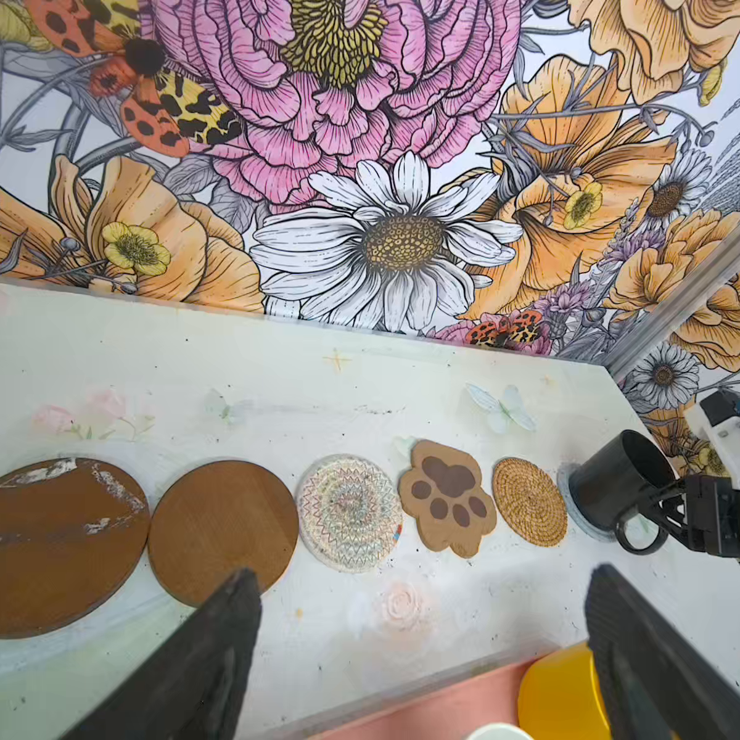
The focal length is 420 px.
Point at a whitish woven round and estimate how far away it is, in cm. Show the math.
Pixel: (348, 499)
Edges: (344, 455), (356, 571)
Span in pixels = √((356 - 344)² + (571 - 455)²) = 117 px
True span ≈ 10.5 cm
Distance from the camera = focal length × true span / span in pixels = 420 × 10.5 / 117 = 37.7 cm
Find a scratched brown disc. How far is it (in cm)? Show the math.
Pixel: (40, 546)
Edges: (3, 476), (75, 619)
Span in pixels = √((75 - 3)² + (619 - 476)²) = 160 px
True span ≈ 10.7 cm
Distance from the camera = focal length × true span / span in pixels = 420 × 10.7 / 160 = 28.1 cm
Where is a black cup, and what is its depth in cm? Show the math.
Pixel: (628, 471)
Edges: (595, 527), (669, 465)
Span in pixels = √((669 - 595)² + (527 - 465)²) = 97 px
True span ≈ 11.8 cm
Distance from the camera = focal length × true span / span in pixels = 420 × 11.8 / 97 = 51.1 cm
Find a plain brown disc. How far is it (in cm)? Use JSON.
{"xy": [225, 517], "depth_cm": 33.3}
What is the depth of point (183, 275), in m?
0.47
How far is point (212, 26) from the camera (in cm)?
33.0
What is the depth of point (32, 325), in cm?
37.4
